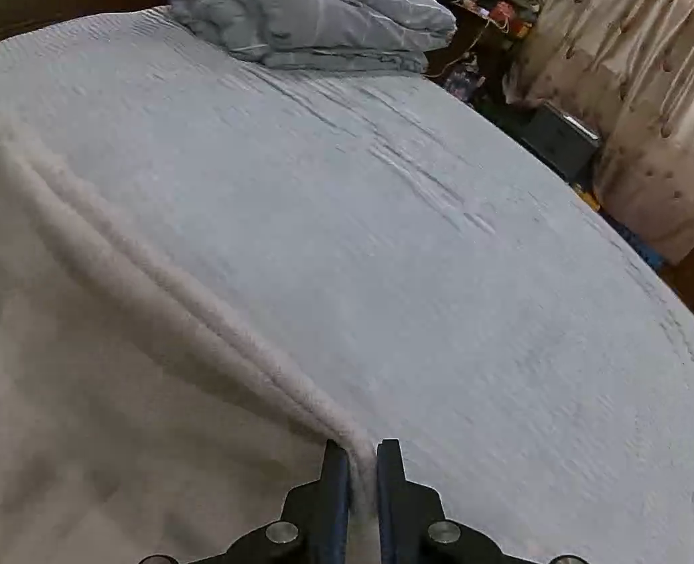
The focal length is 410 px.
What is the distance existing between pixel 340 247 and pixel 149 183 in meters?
0.26

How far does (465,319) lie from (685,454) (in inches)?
21.43

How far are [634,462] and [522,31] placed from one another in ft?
9.78

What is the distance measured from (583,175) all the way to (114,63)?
2.98 m

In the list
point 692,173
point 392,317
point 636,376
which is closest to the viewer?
point 392,317

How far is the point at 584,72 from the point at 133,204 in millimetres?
2979

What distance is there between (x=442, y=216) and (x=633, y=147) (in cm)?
263.9

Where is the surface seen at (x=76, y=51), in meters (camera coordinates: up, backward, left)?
(0.550, -0.682, 0.607)

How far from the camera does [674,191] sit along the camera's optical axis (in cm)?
226.0

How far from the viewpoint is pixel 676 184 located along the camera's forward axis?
222.4cm

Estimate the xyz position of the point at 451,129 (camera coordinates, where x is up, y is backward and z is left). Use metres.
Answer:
(0.392, -0.978, -0.256)

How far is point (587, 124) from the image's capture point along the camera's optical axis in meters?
2.46

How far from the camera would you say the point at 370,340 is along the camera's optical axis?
435 mm

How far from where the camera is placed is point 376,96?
0.94 metres

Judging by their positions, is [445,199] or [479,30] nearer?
[445,199]

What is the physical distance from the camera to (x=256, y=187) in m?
0.54

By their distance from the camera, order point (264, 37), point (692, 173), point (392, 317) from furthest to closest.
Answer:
point (692, 173), point (264, 37), point (392, 317)

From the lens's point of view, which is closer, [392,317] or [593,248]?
[392,317]

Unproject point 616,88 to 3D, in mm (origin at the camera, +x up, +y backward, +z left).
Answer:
(1426, -2193, -1806)

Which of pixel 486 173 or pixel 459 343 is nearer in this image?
pixel 459 343

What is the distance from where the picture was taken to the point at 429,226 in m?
0.62

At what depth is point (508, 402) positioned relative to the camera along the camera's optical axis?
44.8 centimetres

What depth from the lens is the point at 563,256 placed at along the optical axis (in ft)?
2.51
